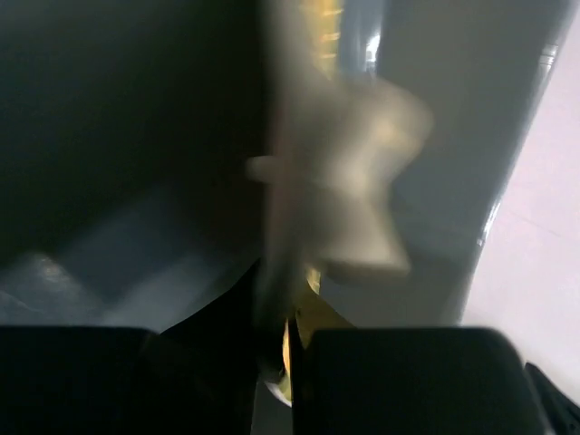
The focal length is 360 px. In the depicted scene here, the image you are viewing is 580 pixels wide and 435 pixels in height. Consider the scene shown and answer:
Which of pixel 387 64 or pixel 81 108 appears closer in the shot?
pixel 81 108

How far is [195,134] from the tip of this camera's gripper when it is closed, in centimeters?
7.3

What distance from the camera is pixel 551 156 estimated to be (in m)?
0.60

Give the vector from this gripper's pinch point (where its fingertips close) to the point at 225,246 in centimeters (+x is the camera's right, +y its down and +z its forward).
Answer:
(-3.3, -0.1, 6.4)

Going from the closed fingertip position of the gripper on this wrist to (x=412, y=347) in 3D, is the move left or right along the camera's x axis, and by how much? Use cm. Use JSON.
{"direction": "right", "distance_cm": 1.7}

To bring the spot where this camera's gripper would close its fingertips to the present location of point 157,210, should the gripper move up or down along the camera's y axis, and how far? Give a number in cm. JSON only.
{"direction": "up", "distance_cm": 2.1}

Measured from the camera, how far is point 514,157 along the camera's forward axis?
0.31 m

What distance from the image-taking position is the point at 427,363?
1.26 inches

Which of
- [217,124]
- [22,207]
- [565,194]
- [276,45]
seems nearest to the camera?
[22,207]

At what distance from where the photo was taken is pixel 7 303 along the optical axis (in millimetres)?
118

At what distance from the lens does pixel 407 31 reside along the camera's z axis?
29.4cm

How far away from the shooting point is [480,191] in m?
0.33

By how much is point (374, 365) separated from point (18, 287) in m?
0.13

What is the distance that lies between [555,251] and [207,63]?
75.4 centimetres

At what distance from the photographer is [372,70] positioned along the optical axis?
312 millimetres

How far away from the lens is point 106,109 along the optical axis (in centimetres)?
12.7

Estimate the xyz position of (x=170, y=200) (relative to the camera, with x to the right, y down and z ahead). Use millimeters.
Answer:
(-56, -9, 166)

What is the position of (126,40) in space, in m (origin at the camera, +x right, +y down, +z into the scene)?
(-0.058, -0.064, 0.125)

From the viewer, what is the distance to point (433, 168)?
34.2cm

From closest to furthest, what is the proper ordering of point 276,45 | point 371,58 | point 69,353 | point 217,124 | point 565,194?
point 69,353 < point 217,124 < point 276,45 < point 371,58 < point 565,194

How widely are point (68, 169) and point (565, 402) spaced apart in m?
0.61

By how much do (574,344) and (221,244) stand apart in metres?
0.89

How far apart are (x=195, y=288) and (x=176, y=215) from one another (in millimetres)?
51

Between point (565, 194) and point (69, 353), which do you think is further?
point (565, 194)

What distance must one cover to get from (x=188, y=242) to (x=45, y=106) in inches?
3.59

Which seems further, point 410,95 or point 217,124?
point 410,95

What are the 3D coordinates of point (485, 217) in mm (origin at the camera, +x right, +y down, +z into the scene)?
(191, -3, 346)
